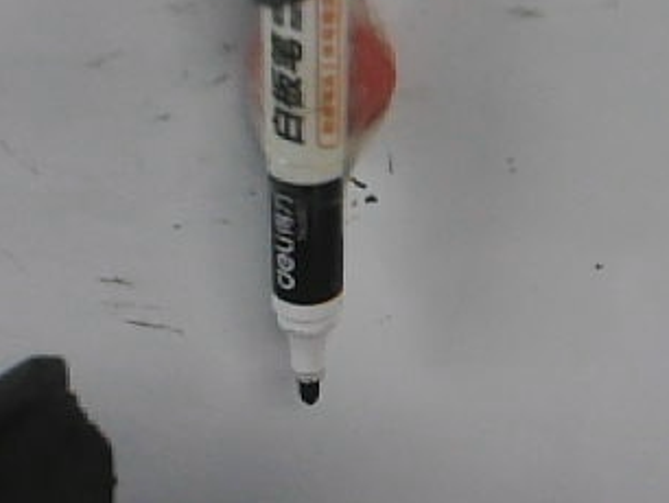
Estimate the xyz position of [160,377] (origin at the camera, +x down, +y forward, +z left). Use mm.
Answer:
(30, 266, 41)

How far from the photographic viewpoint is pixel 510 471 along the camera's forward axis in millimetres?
272

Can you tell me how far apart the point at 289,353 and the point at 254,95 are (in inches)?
2.64

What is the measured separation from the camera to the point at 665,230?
23.1 centimetres

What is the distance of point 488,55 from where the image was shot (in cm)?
21.6

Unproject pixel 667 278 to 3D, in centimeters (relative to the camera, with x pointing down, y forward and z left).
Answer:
(0.6, 23.7, -7.5)

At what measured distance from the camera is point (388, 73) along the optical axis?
0.689ft

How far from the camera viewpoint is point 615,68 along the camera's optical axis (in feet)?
0.702

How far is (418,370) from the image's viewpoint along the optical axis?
25.8cm

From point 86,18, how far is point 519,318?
115 millimetres

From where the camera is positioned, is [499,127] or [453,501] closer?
[499,127]

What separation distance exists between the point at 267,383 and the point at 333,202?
0.234ft

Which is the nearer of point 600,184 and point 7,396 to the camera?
point 7,396

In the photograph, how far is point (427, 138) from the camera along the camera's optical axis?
8.94 inches

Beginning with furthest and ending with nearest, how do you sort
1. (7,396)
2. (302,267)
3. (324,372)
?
(324,372) > (302,267) > (7,396)

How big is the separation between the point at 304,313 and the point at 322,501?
0.272 ft

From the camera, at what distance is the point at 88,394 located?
0.271 m

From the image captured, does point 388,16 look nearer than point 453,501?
Yes

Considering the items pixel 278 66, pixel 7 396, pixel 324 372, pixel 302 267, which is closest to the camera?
pixel 7 396

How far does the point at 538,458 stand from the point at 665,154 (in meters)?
0.089

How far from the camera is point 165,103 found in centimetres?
22.9

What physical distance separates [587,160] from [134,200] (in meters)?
0.099

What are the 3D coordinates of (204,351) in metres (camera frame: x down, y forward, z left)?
(0.023, 0.261, 0.030)
